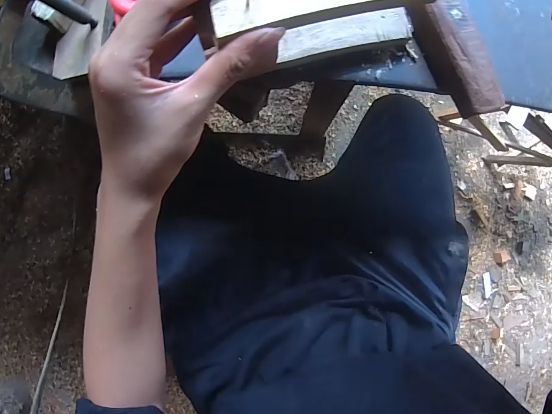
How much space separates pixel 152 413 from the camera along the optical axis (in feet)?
0.93

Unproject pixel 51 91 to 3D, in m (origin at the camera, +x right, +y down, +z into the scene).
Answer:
(-0.174, -0.087, 0.243)

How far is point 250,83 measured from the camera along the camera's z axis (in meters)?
0.57

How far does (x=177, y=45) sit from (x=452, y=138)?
0.98 meters

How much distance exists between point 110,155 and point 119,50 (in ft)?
0.21

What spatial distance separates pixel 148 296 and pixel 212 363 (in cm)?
15.7

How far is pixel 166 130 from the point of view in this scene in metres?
0.20

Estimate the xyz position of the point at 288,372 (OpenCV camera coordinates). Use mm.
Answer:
(9, 168, 360)

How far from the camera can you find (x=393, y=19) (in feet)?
0.84

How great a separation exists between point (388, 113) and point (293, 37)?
1.135 feet

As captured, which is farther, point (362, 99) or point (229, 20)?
point (362, 99)

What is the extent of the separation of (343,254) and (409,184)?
141 millimetres

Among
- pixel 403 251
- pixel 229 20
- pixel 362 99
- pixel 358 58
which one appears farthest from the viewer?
pixel 362 99

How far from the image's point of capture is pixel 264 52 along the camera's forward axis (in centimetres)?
20.7

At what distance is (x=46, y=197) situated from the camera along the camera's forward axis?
0.91 meters

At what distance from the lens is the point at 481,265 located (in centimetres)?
101.3

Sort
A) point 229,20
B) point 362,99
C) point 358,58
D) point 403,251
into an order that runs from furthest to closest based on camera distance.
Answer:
point 362,99
point 403,251
point 358,58
point 229,20

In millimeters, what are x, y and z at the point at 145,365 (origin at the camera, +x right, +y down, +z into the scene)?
(-113, 131, 287)

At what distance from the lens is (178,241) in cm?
43.3

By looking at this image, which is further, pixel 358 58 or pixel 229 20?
pixel 358 58

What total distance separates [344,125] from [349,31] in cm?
72.9

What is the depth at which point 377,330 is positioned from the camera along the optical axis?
403mm
